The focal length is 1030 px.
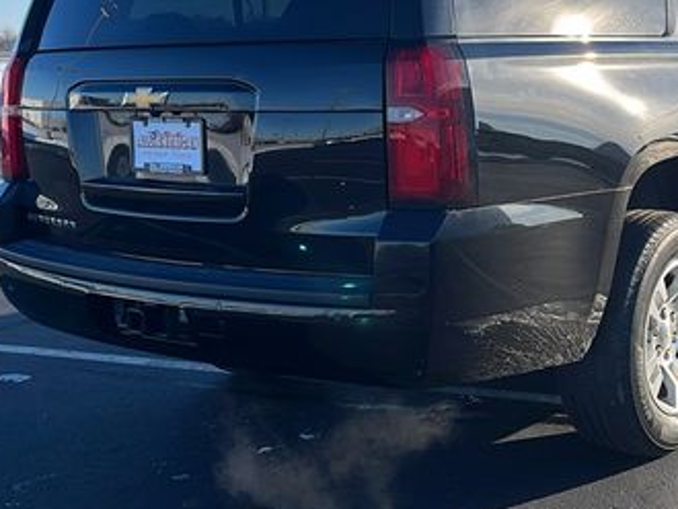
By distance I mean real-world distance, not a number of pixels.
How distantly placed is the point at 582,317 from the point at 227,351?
1.10 meters

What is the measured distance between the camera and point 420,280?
2818 millimetres

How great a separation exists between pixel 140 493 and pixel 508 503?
1.24 metres

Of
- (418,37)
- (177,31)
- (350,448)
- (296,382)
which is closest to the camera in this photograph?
(418,37)

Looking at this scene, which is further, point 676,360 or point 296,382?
point 296,382

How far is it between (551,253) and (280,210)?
82 cm

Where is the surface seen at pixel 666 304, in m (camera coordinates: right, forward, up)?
(1.17, 3.61, -0.19)

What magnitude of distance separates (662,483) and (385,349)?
1.21 m

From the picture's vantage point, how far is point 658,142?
3.42 m

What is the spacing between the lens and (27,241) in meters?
3.90

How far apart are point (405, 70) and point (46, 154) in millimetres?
1548

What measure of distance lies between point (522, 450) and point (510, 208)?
1.24 meters

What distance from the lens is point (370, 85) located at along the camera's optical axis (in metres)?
2.85

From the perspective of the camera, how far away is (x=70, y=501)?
143 inches

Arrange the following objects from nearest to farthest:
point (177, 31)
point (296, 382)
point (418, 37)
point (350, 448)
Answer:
1. point (418, 37)
2. point (177, 31)
3. point (350, 448)
4. point (296, 382)

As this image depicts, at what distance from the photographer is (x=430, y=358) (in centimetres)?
291

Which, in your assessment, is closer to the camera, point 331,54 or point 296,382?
point 331,54

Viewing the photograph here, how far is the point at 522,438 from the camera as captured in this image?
395 centimetres

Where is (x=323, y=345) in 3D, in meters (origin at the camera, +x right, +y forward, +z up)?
(-0.04, 2.97, -0.26)

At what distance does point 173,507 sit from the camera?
3539mm

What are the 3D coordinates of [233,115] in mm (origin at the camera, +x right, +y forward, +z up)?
(-314, 3105, 414)

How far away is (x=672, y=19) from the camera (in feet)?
12.2

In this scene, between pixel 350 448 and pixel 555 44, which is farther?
pixel 350 448
